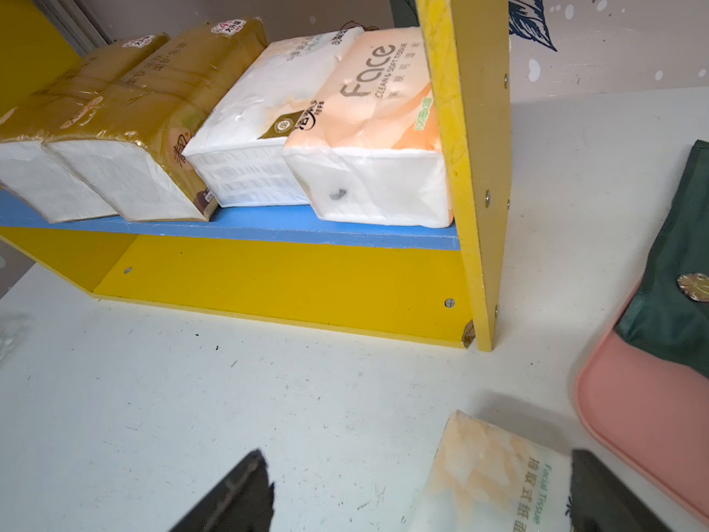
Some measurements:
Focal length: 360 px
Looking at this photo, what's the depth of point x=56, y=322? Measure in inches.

20.7

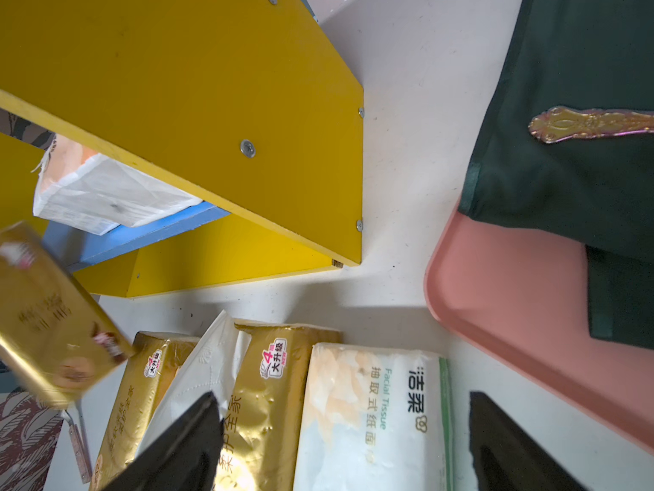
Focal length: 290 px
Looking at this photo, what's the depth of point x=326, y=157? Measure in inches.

9.6

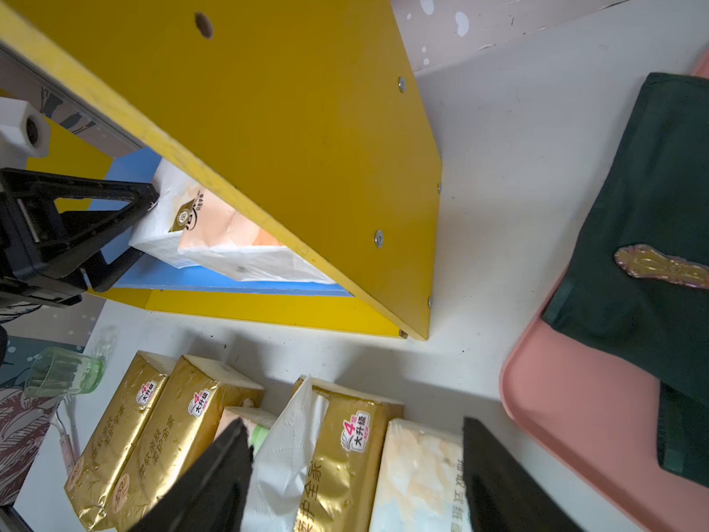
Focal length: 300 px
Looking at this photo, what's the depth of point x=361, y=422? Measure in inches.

8.7

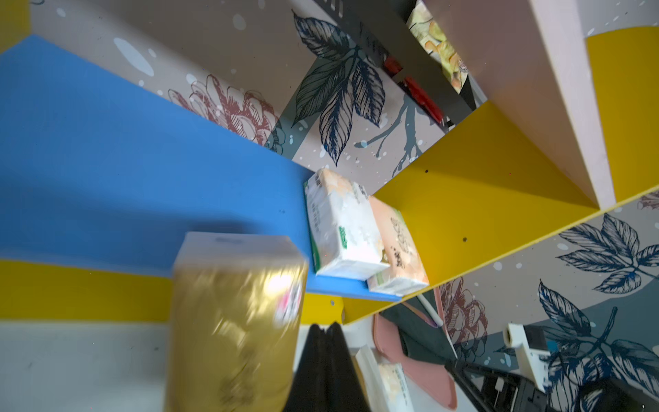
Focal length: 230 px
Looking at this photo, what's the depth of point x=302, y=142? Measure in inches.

24.7

